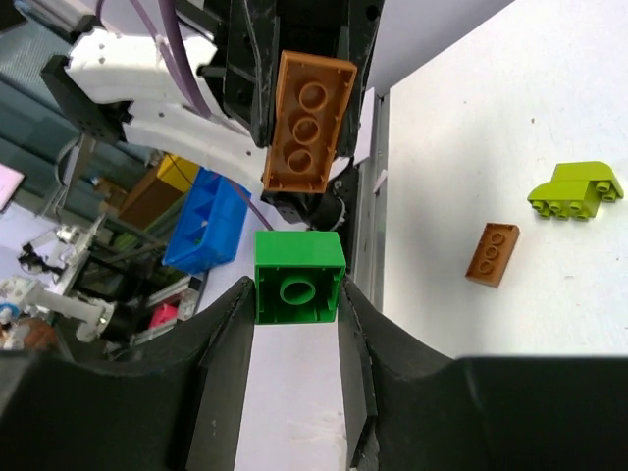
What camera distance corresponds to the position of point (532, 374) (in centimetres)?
3.3

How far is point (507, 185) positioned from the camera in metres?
0.420

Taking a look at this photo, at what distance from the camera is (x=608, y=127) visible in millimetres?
365

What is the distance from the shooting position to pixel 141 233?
281.8cm

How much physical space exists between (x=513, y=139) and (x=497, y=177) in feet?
0.166

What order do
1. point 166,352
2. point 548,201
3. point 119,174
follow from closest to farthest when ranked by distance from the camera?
point 166,352 < point 548,201 < point 119,174

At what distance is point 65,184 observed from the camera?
706 millimetres

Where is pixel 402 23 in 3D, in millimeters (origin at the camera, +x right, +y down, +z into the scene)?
(149, -368, 642)

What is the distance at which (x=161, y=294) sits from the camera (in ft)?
3.317

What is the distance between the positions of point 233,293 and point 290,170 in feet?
0.278

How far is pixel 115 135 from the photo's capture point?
0.487m

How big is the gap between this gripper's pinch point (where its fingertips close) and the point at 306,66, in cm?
8.8

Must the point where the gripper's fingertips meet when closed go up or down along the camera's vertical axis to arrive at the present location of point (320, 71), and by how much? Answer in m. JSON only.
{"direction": "up", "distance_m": 0.088}

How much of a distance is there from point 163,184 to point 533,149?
3867 mm

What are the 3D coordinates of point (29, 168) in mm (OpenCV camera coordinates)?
(-2741, -704, 3660)

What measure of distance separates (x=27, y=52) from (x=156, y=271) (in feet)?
8.009

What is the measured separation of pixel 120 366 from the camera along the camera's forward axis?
54 millimetres

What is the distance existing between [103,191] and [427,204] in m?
4.383

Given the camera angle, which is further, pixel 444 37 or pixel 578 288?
pixel 444 37

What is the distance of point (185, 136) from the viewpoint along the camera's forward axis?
0.488 meters

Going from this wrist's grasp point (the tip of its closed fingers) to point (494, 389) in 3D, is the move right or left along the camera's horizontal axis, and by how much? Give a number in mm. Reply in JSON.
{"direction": "right", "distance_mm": 21}

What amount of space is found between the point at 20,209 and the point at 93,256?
93.1 cm

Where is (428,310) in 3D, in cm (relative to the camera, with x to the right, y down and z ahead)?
(12.5, 7.6, 42.1)

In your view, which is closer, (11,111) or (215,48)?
(215,48)

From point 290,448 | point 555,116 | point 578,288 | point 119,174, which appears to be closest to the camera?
point 578,288

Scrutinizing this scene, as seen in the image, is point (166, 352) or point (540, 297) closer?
point (166, 352)

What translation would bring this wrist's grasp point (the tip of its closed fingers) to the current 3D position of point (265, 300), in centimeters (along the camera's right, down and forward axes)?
(-1.3, 0.7, 0.1)
